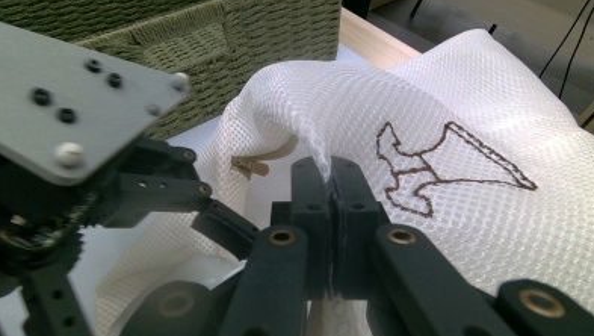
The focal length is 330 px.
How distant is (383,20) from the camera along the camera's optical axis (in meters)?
1.806

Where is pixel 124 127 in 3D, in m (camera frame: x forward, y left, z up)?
(0.095, 0.050, 0.012)

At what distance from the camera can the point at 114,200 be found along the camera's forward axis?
0.138 meters

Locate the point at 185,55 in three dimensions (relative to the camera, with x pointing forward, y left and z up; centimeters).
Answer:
(36.8, 12.7, 12.7)

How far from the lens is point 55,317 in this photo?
0.102 m

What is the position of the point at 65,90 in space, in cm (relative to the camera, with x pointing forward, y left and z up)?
(8.7, 6.2, 2.1)

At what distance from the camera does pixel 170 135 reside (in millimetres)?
349

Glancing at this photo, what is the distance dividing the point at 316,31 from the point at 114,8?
316 mm

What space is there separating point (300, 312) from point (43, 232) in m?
0.105

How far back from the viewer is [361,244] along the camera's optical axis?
78 mm

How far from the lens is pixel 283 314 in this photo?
1.97 inches

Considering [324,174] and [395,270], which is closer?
[395,270]

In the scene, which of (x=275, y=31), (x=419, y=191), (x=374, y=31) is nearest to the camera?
(x=419, y=191)

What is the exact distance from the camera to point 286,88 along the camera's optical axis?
15.0 cm

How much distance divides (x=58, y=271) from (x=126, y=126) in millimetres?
60

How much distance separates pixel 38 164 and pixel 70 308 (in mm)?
58

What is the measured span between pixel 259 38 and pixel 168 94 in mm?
256

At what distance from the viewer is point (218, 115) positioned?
1.224 ft

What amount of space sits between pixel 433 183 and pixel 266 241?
0.406ft

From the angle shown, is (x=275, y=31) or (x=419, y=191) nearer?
(x=419, y=191)

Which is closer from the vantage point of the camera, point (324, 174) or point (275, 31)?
point (324, 174)

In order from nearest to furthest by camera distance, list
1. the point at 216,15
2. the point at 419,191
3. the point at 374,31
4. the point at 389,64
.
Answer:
1. the point at 419,191
2. the point at 216,15
3. the point at 389,64
4. the point at 374,31

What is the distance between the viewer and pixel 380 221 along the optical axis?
7.9 centimetres
